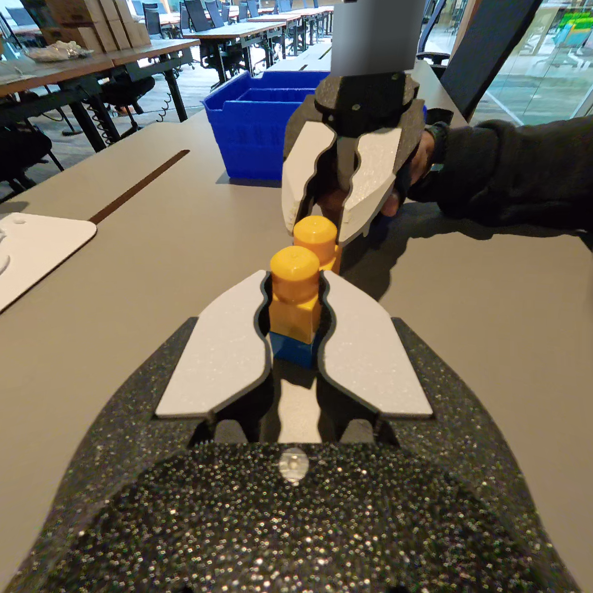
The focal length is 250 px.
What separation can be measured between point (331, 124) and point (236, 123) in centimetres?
20.6

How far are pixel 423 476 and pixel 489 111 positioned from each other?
15.218 feet

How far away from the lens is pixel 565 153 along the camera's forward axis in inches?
10.04

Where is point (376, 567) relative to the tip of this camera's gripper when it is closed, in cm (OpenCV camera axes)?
(1.2, 5.2, -10.6)

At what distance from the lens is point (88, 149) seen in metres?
2.671

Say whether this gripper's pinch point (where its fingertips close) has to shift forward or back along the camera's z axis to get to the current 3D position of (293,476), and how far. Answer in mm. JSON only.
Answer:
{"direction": "back", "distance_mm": 94}

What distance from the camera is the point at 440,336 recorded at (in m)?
0.208

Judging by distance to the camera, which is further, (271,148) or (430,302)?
(271,148)

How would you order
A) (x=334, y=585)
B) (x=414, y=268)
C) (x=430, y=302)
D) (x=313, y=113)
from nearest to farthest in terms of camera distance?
(x=334, y=585) → (x=313, y=113) → (x=430, y=302) → (x=414, y=268)

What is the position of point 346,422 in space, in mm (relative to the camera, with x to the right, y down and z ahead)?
(15, 36, 72)

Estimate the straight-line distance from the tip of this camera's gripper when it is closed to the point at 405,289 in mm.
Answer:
144

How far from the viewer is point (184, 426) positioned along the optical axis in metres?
0.060

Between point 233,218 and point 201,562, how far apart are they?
1.082 ft

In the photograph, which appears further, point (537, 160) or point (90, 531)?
point (537, 160)

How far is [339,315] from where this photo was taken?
98 millimetres

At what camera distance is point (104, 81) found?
88.41 inches

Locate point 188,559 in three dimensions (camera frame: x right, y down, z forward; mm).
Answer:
(-17, 41, 39)

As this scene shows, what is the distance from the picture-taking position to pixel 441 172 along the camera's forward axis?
0.895 ft

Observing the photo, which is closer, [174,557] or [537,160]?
[174,557]

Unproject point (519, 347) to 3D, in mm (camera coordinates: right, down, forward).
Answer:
(179, 41, 200)

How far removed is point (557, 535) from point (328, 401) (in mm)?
168

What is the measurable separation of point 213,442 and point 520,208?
1.257 ft

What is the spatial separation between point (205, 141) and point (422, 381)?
0.604 meters

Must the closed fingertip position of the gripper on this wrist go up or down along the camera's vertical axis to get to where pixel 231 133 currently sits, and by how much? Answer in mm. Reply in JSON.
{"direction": "up", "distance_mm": 216}

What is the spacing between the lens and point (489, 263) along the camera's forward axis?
0.861ft

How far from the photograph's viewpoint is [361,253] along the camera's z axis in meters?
0.278

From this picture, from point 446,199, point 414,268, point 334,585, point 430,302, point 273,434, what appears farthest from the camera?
point 446,199
